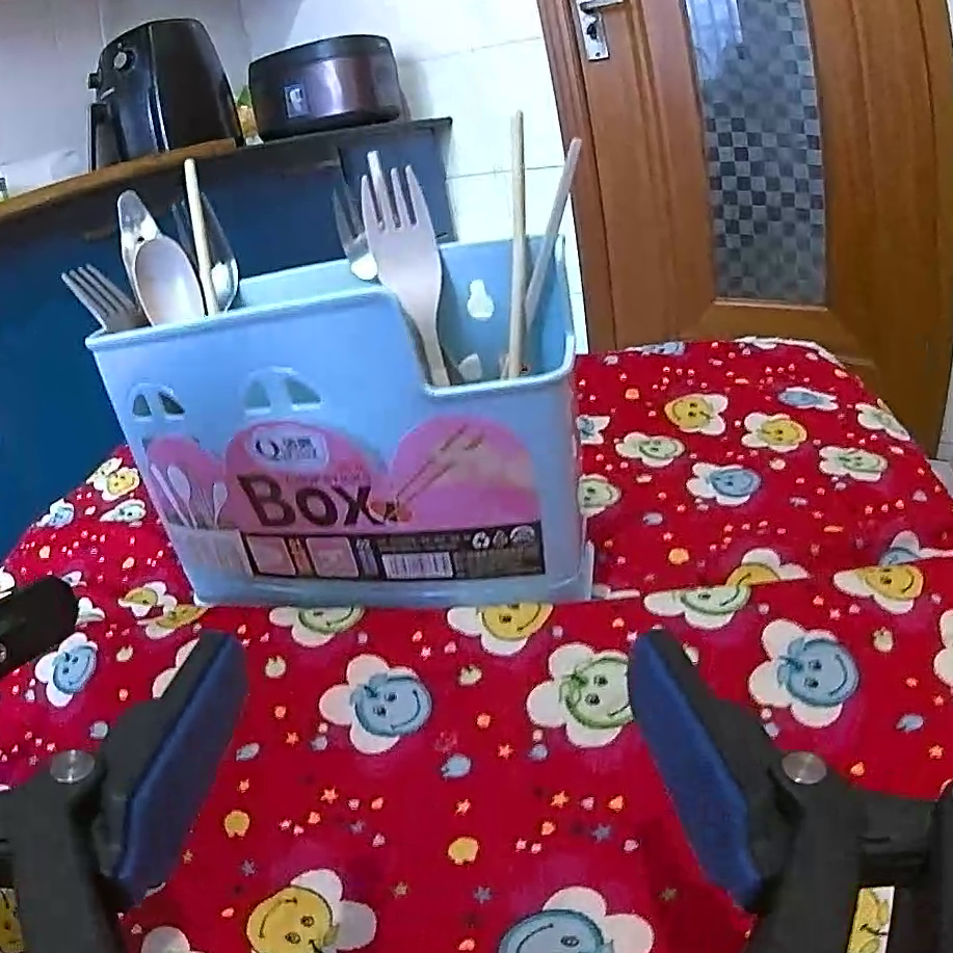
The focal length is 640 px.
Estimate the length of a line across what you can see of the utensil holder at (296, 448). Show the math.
True span ≈ 14.3 cm
Edge pixels: (326, 263), (349, 605)
Span in the image = √((349 - 326)² + (605 - 263)²) = 343 px
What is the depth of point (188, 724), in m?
0.087
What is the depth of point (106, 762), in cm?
7.4
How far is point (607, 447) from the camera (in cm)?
35.3
